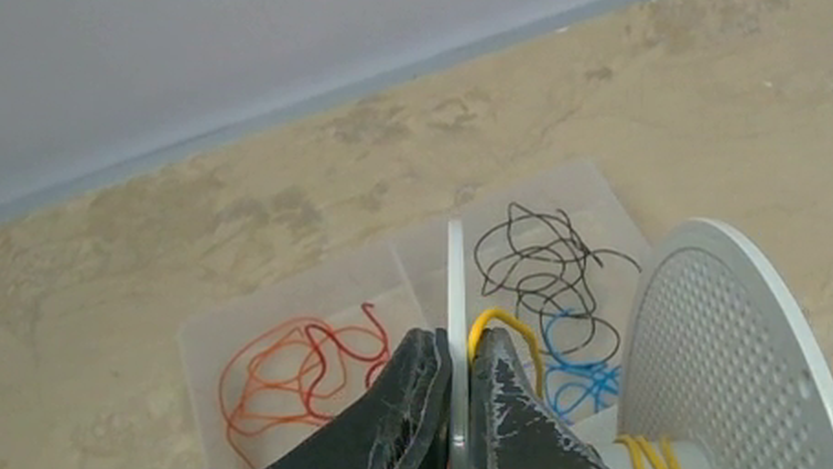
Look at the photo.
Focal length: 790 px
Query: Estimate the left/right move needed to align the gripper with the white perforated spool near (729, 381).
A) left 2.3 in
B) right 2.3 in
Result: B) right 2.3 in
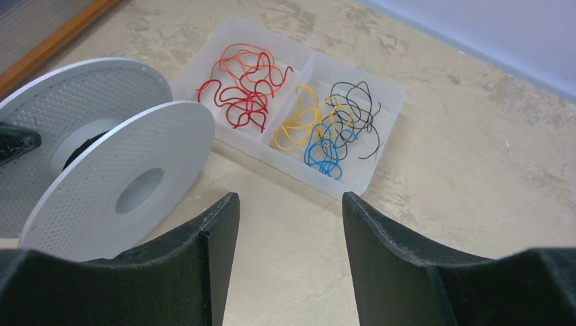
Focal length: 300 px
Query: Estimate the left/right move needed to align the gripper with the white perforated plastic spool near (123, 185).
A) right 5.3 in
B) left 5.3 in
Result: B) left 5.3 in
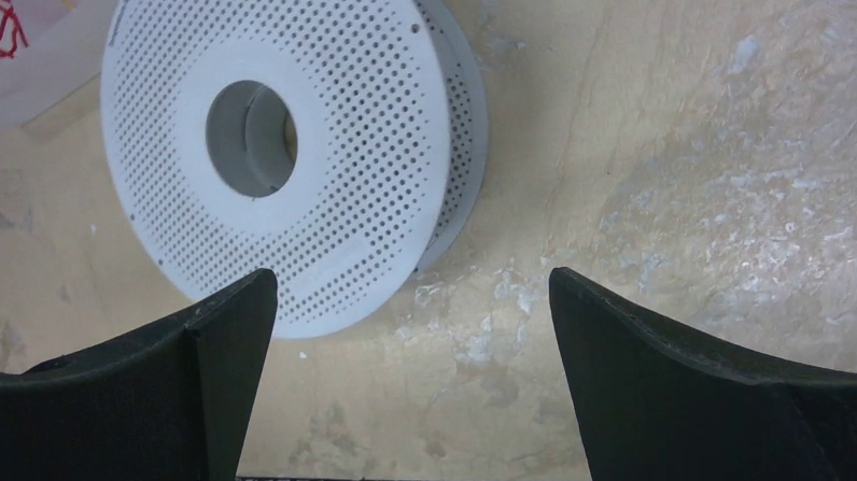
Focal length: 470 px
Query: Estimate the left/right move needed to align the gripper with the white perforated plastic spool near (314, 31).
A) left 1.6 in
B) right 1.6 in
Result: A) left 1.6 in
